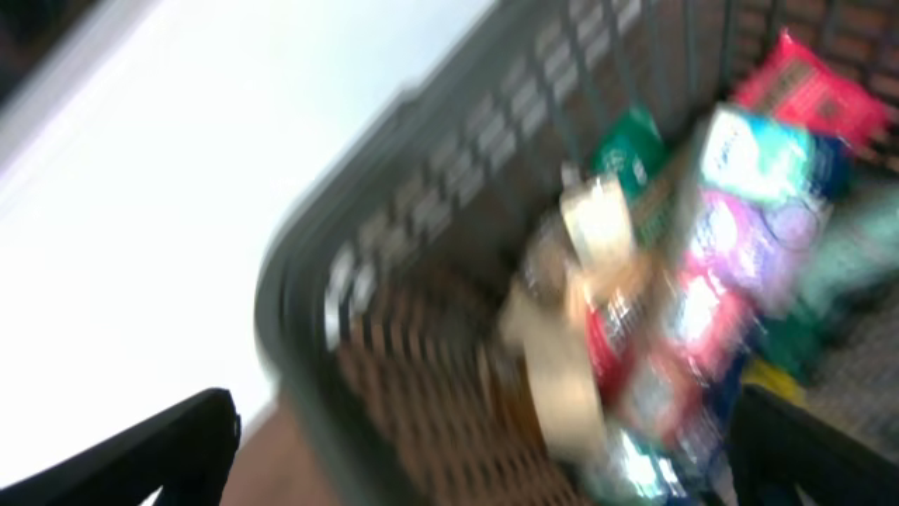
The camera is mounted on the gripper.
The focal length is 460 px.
> Report the depth value at the snack pouch @ (794, 90).
32.2 centimetres
> left or right to line up w/ the snack pouch @ (794, 90)?
right
> Camera frame question: should the TCP go up or down to point at the snack pouch @ (794, 90)?
up
